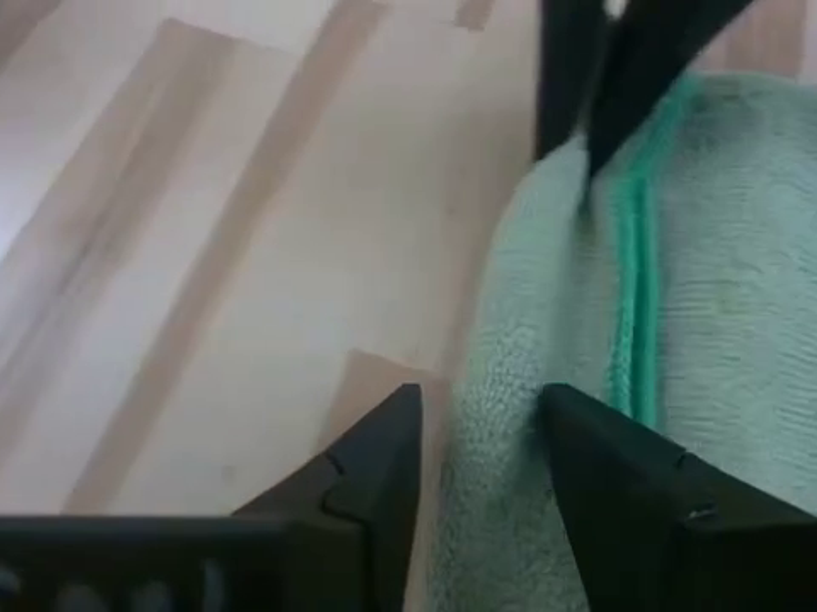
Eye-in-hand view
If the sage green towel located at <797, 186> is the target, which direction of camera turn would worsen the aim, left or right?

Left.

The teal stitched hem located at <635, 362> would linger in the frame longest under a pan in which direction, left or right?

Right.

